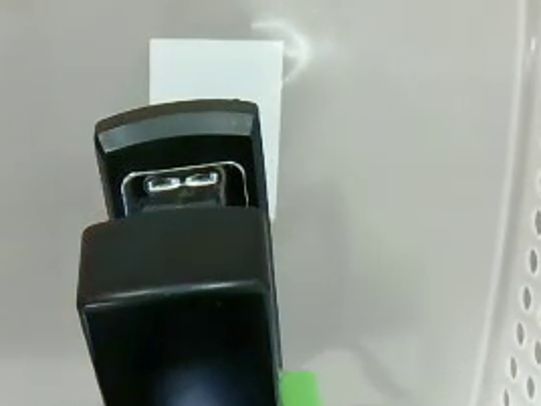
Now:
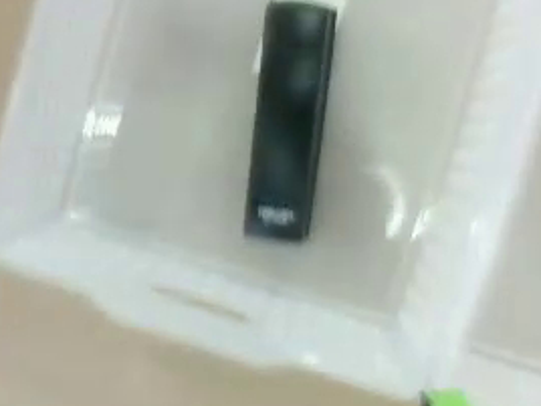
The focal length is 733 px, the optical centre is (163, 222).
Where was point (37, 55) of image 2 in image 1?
out of view
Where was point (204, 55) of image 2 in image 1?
[58, 226]
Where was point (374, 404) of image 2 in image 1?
out of view
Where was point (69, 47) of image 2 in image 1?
out of view
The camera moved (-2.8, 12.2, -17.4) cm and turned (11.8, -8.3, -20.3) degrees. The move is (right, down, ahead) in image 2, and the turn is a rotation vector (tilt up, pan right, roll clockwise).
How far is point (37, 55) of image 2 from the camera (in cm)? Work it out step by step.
Same point in image 1: out of view, so can't triangulate
Depth: about 32.5 cm
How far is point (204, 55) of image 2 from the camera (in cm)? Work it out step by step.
Same point in image 1: (58, 226)
Lens distortion: small
With the camera's turn undone = (58, 226) rotated by (-11.8, 8.3, 20.3) degrees = (141, 357)
Disparity in y = 357 - 55 = 302 px
Pixels from centre = 357 - 222 = 135 px
Depth = (focal length * move down - pixels from centre * move ahead) / disparity = (733 * 12.2 - 135 * (-17.4)) / 302 = (8942.6 - (-2349)) / 302 = 11291.6 / 302 = 37.4 cm
